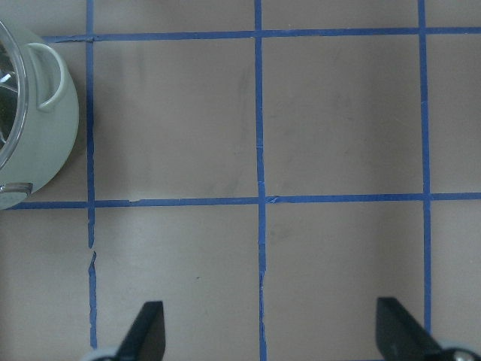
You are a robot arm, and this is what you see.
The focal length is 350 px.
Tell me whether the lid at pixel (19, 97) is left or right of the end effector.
Left
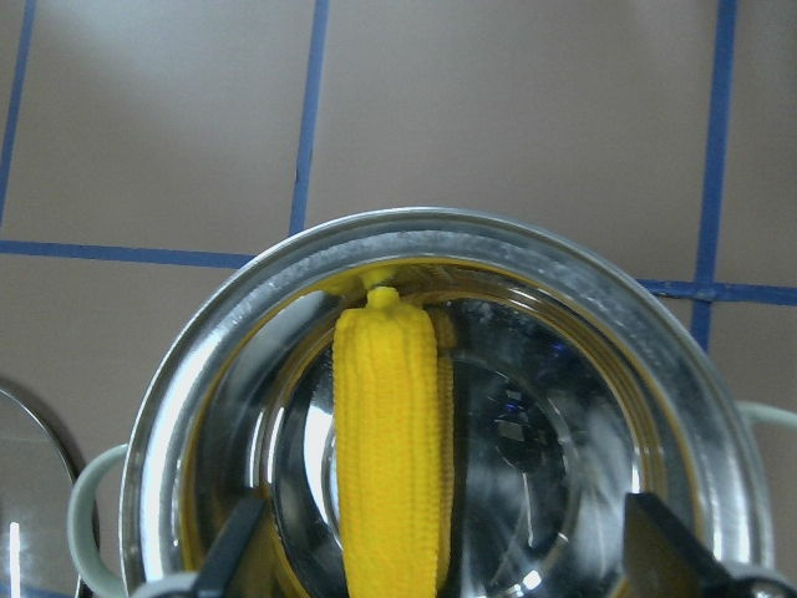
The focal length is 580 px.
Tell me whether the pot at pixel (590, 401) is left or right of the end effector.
Right
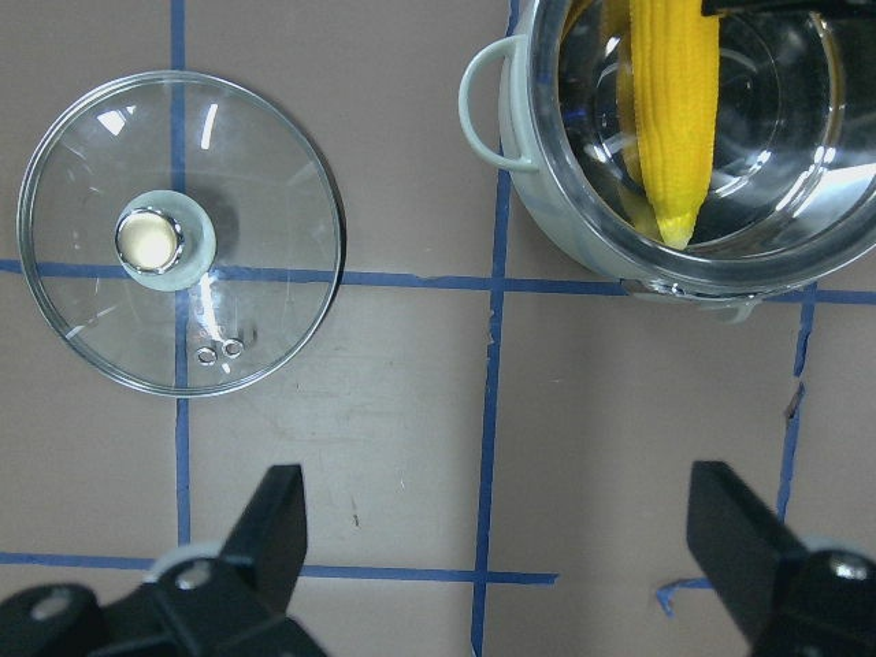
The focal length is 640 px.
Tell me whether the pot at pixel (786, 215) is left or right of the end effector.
Right
